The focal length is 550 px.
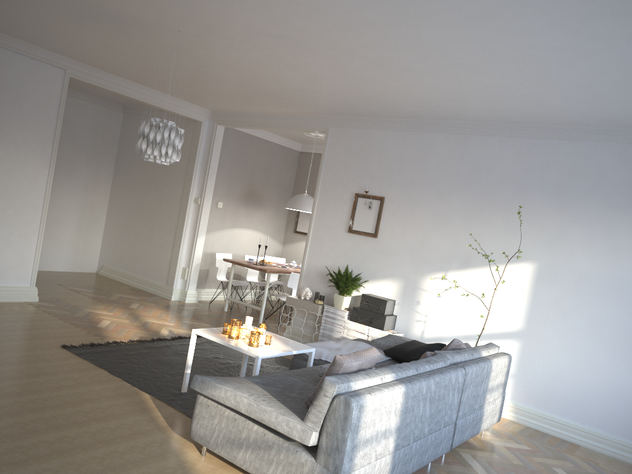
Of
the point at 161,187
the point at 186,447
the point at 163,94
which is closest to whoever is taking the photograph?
the point at 186,447

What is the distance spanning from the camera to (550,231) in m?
5.09

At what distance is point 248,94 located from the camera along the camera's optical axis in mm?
6260

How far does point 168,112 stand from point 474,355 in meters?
6.01

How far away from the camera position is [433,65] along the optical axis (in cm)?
402

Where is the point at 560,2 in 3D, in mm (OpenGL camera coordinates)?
(1211, 1205, -2709)

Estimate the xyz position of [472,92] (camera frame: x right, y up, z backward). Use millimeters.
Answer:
(1293, 1267, -4522)

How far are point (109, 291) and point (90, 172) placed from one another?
2.15 meters

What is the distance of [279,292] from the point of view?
967 cm

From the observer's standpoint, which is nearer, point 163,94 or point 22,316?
point 22,316

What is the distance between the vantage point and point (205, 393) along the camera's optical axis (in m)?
3.13

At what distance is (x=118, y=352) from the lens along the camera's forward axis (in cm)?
498

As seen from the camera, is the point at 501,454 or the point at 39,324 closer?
the point at 501,454

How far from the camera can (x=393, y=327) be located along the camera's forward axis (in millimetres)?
5938

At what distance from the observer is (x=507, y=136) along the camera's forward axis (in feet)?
17.7

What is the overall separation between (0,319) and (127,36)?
2976mm

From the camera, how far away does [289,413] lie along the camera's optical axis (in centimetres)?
287

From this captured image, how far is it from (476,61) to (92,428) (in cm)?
347

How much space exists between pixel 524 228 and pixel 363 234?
69.7 inches

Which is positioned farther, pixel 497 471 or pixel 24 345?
pixel 24 345

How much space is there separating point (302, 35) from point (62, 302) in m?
4.48

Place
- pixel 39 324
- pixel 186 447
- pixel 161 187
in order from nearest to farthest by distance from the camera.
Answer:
1. pixel 186 447
2. pixel 39 324
3. pixel 161 187

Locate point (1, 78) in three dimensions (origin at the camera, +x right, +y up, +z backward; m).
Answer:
(-3.26, 1.74, -5.67)
